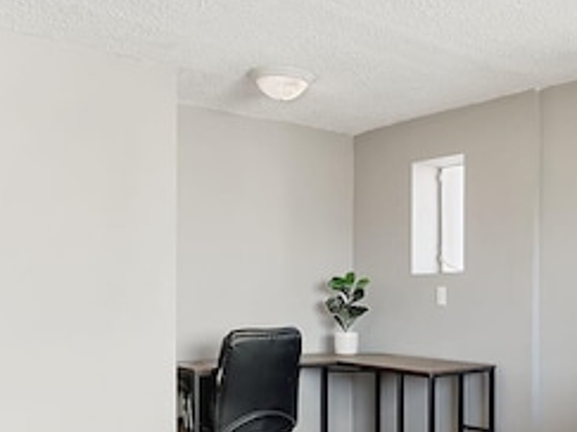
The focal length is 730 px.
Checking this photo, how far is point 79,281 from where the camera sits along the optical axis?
3742mm

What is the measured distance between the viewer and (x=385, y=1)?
2945 millimetres

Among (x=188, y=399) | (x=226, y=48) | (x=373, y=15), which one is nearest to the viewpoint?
(x=373, y=15)

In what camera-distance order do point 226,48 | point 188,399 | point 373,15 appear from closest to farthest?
point 373,15, point 226,48, point 188,399

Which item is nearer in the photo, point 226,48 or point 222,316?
point 226,48

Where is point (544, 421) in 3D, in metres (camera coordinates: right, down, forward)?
(1.41, 1.14, 3.77)

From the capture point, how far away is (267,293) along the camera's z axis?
5.07m

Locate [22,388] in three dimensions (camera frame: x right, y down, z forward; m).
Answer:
(-1.14, 0.79, 3.58)

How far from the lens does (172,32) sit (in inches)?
138

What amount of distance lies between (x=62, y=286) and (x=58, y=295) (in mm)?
48

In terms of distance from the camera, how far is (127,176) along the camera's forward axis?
3899 mm

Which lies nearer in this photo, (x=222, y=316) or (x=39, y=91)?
(x=39, y=91)

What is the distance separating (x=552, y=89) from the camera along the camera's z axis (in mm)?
3930

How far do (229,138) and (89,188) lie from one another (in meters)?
1.39

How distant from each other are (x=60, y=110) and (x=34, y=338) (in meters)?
1.05

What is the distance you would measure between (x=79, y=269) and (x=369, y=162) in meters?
2.31

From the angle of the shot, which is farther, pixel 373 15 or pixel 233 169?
pixel 233 169

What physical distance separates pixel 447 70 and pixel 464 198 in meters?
0.96

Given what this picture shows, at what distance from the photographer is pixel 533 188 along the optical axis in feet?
13.0

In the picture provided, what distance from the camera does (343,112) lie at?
4856mm

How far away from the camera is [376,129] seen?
5259mm

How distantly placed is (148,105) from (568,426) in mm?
2732

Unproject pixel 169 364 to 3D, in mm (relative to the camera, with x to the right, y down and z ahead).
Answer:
(-581, 775, 3948)
